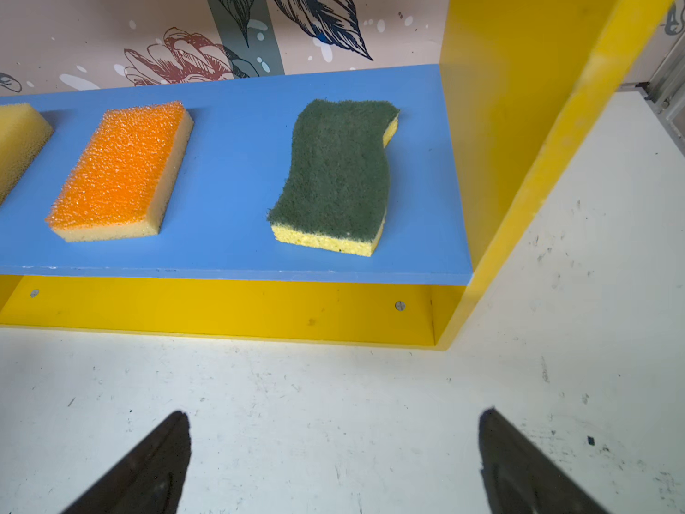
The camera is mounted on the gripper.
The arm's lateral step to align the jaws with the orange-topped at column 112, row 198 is 6 inches to the left.
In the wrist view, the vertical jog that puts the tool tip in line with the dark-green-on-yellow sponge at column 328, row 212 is 1 inch up.
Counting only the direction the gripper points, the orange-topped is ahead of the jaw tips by 6 inches.
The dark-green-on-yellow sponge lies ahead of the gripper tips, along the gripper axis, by 4 inches.
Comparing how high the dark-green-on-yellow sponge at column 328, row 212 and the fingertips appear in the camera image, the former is higher.
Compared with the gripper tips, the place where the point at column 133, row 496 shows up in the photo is lower.
